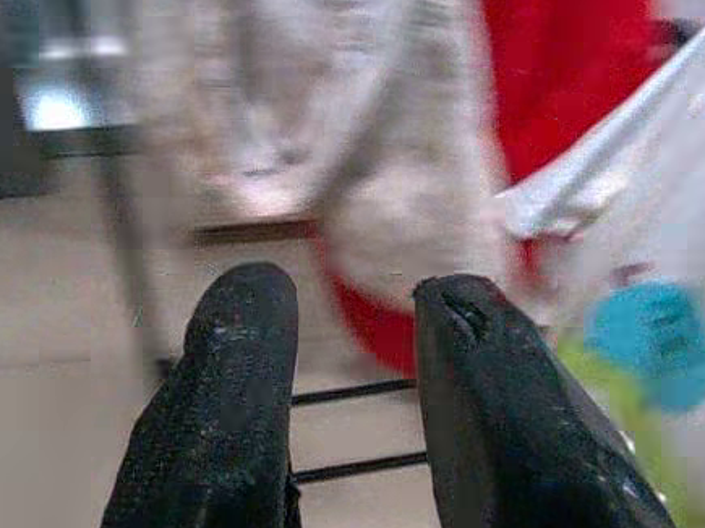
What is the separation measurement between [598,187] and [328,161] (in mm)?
254

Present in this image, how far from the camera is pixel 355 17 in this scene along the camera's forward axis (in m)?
0.603

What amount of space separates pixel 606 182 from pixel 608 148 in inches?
1.38

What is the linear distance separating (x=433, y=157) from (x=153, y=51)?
0.357m

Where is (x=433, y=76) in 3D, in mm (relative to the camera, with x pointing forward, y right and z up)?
(553, 67, 156)

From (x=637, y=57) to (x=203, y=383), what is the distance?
0.604 m

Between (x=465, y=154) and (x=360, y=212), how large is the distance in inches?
5.25

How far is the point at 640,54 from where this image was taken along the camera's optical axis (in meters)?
0.577

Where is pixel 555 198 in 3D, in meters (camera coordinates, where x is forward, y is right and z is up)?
(0.615, 0.183, 0.060)

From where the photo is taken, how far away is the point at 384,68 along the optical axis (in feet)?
1.741

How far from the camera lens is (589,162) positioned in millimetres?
609

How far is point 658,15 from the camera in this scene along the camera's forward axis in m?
0.571

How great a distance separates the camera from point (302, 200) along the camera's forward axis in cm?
59.7

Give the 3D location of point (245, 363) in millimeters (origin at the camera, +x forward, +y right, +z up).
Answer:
(69, -11, -11)

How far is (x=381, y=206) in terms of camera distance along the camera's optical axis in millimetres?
639

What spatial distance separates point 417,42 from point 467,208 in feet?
0.495

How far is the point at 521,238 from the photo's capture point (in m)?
0.635

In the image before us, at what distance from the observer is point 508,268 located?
64.2 cm
